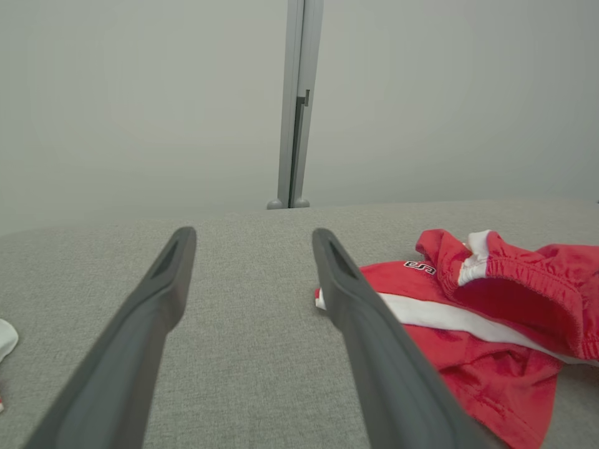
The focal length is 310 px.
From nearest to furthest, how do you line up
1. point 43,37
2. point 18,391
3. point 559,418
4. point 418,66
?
1. point 18,391
2. point 559,418
3. point 43,37
4. point 418,66

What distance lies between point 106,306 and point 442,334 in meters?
0.288

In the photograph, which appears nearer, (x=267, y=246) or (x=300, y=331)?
(x=300, y=331)

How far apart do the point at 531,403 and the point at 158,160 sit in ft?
2.211

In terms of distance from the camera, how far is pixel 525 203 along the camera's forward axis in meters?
0.565

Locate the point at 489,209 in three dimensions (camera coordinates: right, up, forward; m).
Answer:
(0.303, 0.024, 0.523)

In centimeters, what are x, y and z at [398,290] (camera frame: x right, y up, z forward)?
(8.4, -5.7, 27.6)

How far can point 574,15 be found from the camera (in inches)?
27.39

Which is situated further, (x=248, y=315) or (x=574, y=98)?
(x=574, y=98)

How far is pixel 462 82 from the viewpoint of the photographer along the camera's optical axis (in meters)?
0.718

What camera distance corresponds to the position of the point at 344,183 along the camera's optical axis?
31.02 inches

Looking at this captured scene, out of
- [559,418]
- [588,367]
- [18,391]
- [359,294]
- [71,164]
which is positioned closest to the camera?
[359,294]

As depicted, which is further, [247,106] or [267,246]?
[247,106]

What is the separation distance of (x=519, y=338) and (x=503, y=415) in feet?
0.207

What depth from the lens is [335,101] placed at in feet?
2.212

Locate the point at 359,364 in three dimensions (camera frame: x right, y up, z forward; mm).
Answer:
(13, -31, 71)

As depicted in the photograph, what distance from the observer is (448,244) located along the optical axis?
0.286 m

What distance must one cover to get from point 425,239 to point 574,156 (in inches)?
35.22

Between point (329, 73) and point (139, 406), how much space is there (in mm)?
687

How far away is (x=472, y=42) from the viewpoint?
2.217 feet

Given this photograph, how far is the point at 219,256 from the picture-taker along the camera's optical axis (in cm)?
34.5

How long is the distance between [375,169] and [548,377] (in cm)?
61.2

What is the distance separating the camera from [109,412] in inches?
1.97
